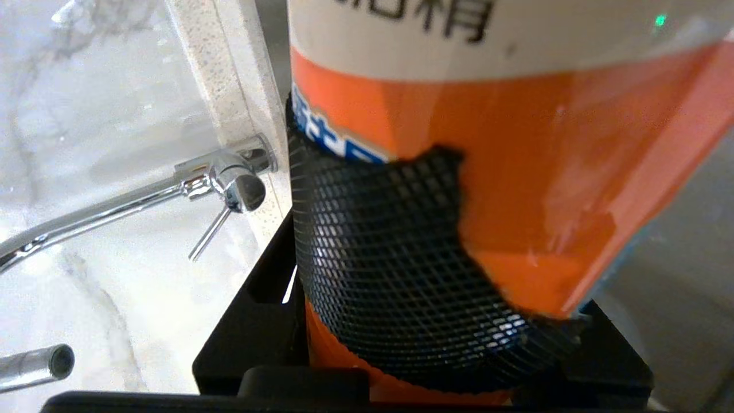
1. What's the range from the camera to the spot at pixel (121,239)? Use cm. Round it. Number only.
45
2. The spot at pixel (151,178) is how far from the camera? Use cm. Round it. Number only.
43
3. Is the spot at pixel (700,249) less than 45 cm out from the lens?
Yes.
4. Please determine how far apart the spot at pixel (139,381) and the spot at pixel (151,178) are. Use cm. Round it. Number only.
35
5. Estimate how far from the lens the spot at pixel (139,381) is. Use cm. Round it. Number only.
58
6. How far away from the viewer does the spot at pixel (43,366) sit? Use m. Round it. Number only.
0.23
